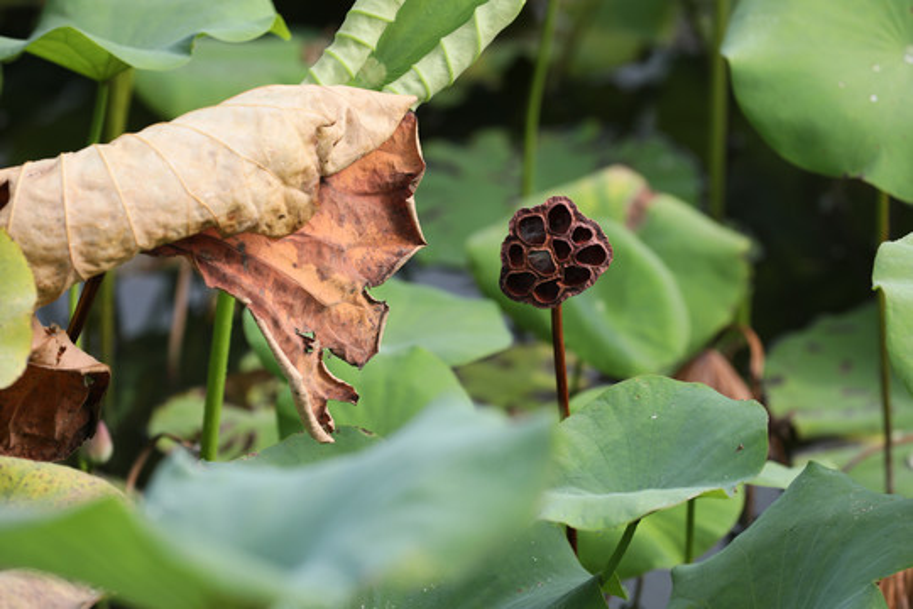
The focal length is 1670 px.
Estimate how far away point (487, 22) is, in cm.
126.1
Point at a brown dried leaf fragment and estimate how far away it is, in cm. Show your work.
Position in the image: (325, 269)
Endpoints: (278, 361), (413, 117)
Size in the image = sqrt((413 - 278)^2 + (361 - 117)^2) = 279 px
Real size: about 20.3 cm
Depth = focal length * real size / size in the image = 1670 * 20.3 / 279 = 121.5 cm
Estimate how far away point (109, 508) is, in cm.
80.5
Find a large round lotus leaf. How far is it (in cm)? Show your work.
Position in the image: (651, 450)
Endpoints: (546, 493), (766, 416)
Size in the image = sqrt((766 - 546)^2 + (493 - 416)^2) = 233 px
Real size: about 16.7 cm
Depth = focal length * real size / size in the image = 1670 * 16.7 / 233 = 119.7 cm
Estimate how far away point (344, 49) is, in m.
1.255
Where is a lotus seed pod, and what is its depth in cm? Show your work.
Position in the image: (552, 254)
Endpoints: (502, 291), (594, 222)
Size in the image = sqrt((594 - 502)^2 + (291 - 222)^2) = 115 px
Real size: about 8.1 cm
Depth = focal length * real size / size in the image = 1670 * 8.1 / 115 = 117.6 cm
